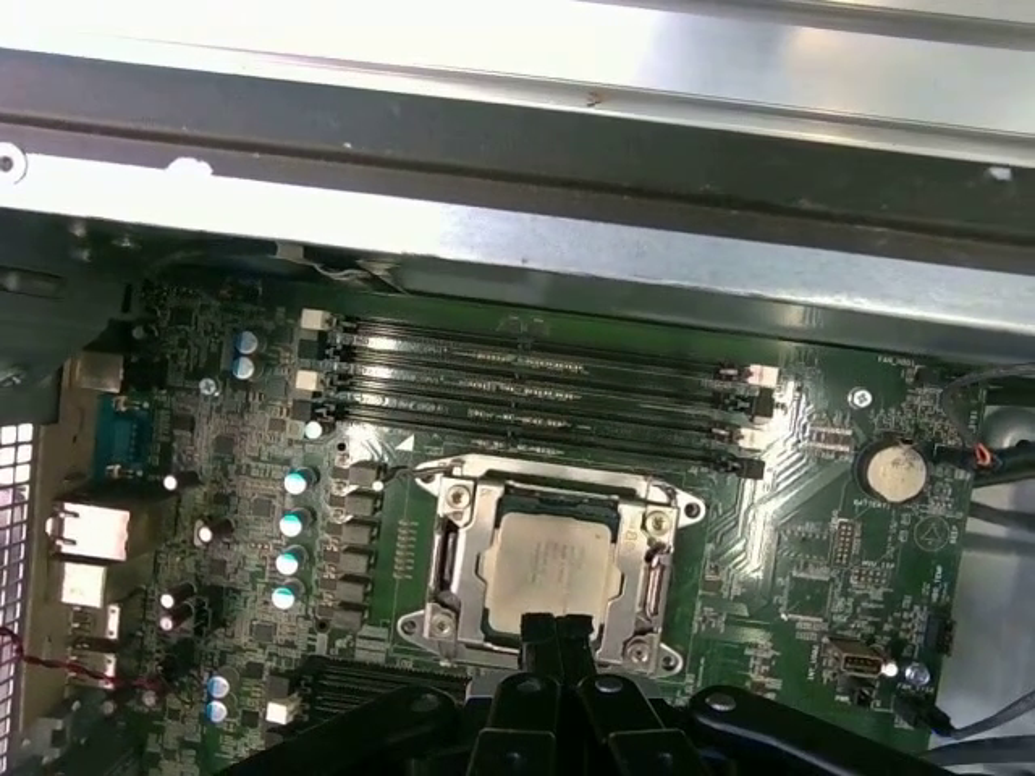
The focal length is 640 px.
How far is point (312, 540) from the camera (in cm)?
23.1
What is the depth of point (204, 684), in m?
0.235
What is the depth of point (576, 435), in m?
0.224
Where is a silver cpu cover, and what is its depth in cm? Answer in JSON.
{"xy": [534, 537], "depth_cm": 22.0}
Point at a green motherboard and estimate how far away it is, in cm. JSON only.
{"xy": [817, 566], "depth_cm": 22.5}
